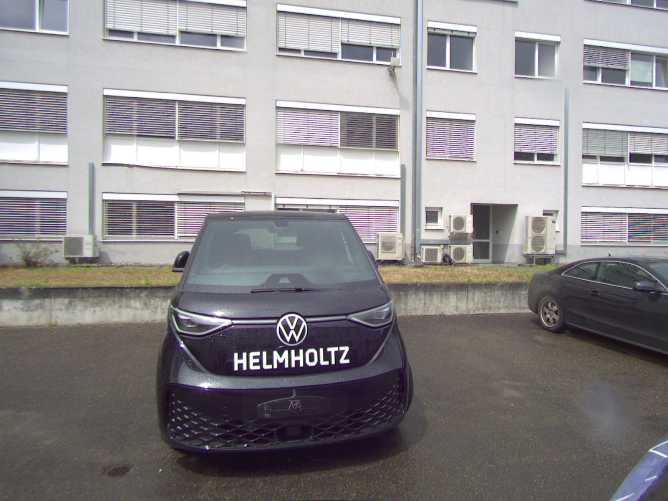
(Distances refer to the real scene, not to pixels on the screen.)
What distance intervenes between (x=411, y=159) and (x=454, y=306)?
22.6 ft

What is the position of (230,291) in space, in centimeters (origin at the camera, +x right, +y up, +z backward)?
(-79, -30, -317)

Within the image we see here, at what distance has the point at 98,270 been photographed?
34.8 ft

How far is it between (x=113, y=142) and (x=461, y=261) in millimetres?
11844

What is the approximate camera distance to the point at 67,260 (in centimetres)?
1236

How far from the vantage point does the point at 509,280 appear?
915 cm

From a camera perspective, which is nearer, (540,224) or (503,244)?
(540,224)

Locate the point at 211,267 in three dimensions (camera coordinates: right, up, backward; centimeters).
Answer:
(-138, -19, -463)

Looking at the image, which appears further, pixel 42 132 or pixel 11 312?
pixel 42 132

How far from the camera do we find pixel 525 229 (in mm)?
15200

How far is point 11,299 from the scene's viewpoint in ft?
23.8

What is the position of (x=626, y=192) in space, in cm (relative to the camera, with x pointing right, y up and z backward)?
(1122, 215, -1600)

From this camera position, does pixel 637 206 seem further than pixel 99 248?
Yes

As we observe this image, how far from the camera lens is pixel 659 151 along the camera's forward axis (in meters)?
16.4

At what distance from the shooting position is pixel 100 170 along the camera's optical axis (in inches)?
492

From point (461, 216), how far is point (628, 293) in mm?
8561

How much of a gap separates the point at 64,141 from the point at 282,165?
21.7 ft

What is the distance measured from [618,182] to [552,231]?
3979mm

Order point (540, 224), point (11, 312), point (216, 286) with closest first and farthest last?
1. point (216, 286)
2. point (11, 312)
3. point (540, 224)

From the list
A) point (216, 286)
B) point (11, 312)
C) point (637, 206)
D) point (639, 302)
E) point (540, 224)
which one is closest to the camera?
point (216, 286)

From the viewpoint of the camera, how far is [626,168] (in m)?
16.2

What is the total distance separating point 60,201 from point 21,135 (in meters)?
2.14

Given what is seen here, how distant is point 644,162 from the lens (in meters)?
16.3
